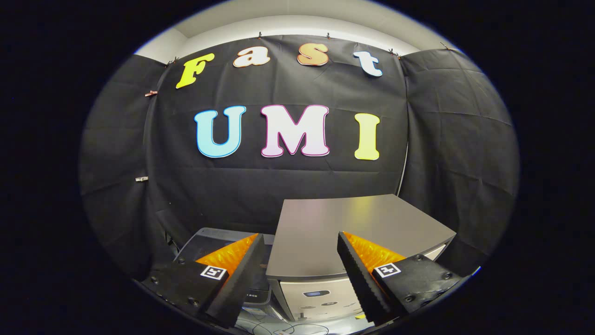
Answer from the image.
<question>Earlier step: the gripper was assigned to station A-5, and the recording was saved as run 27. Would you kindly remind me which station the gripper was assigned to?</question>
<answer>The gripper was assigned to station A-5.</answer>
<question>Measure the point at 369,177 to the spot near 328,239, straight line. Answer in inches. Answer in a sentence.</question>
<answer>The segment joining the point at 369,177 and the spot near 328,239 has a length of 27.6 in.</answer>
<question>depth of the point at 369,177
Answer in inches. Answer in a sentence.</question>
<answer>The camera sees the point at 369,177 at a depth of 33.3 in.</answer>
<question>What distance is the spot near 328,239 from the camera at, in inches? Answer in a sentence.</question>
<answer>The distance between the lens and the spot near 328,239 is 10.0 in.</answer>
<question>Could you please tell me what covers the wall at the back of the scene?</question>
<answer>Black fabric</answer>
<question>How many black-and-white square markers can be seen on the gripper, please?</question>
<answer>Two markers</answer>
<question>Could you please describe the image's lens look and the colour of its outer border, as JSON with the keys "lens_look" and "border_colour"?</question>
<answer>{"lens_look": "fisheye", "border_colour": "black"}</answer>
<question>What's the camera depth reading for the point at 358,208, in inches? Answer in a sentence.</question>
<answer>From the viewpoint of this photo, the point at 358,208 is 15.1 in away.</answer>
